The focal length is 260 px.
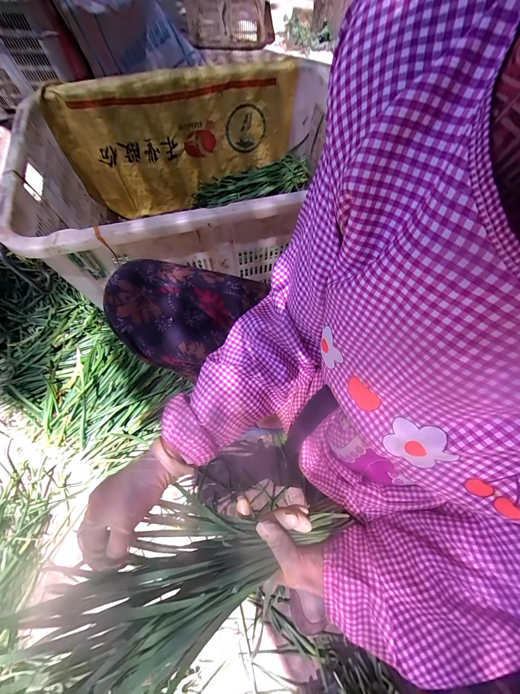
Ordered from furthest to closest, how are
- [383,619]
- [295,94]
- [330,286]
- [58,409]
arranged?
[295,94], [58,409], [383,619], [330,286]

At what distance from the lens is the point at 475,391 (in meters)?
0.14

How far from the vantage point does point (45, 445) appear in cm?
52.7

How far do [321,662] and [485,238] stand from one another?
691mm

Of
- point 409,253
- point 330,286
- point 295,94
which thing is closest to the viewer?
point 409,253

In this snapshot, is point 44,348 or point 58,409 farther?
point 44,348

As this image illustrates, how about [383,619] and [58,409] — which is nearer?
[383,619]

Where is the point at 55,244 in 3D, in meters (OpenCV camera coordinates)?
(-0.293, -0.146, 0.375)

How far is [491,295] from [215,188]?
0.87 meters

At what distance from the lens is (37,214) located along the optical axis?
46.7 cm

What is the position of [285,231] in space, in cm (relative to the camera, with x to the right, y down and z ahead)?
(5.0, -22.2, 50.7)

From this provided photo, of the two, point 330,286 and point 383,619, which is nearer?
point 330,286

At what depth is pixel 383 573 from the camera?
0.891 ft

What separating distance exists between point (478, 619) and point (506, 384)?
0.814ft

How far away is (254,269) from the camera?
1.910 feet

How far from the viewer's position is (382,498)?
0.29m

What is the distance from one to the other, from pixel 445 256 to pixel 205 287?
10.92 inches

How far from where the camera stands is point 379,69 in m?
0.13

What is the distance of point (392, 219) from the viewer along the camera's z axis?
15.6 centimetres

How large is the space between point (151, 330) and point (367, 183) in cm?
27.6

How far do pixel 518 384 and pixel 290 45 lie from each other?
2609 millimetres

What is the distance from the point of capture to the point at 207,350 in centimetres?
34.7

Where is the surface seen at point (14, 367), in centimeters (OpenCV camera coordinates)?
(-55.6, 4.7, 59.4)
